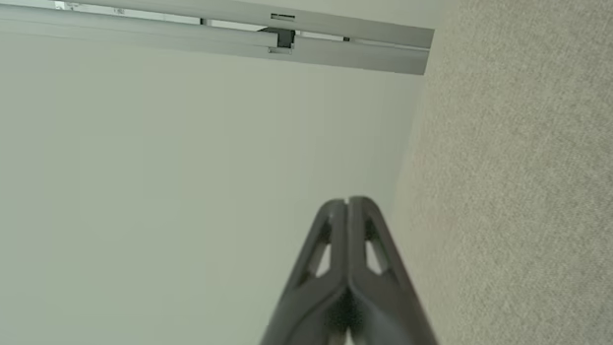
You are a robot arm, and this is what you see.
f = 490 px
Between the spot at (223,323) and the spot at (311,42), the one lying at greater depth is the spot at (223,323).
Checking the spot at (494,4) against the spot at (150,232), the one with less depth is the spot at (494,4).
The distance between the camera and the spot at (469,243) comes out to 0.297 meters.
In camera coordinates, the spot at (267,214) has a depth of 0.787 meters.
The range from the camera to the spot at (585,76) is 0.205 meters.
Straight-line distance, the spot at (494,4) to the spot at (267,214): 0.551 meters.
The spot at (469,243) lies at a distance from the spot at (311,42) of about 0.428 meters.
